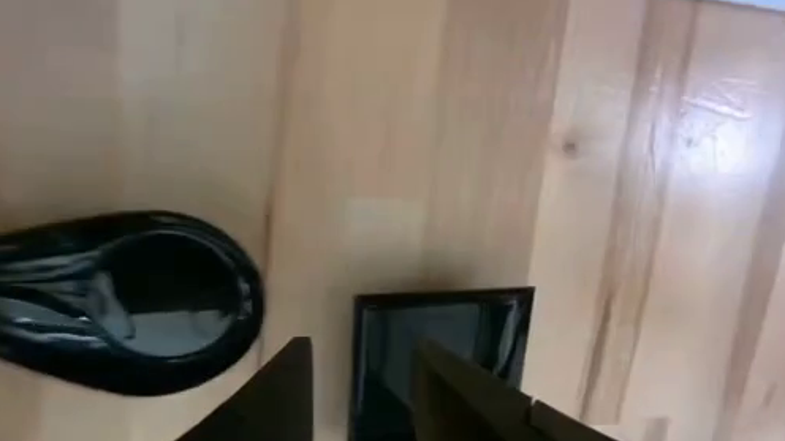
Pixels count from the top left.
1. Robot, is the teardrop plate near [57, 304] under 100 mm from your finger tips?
yes
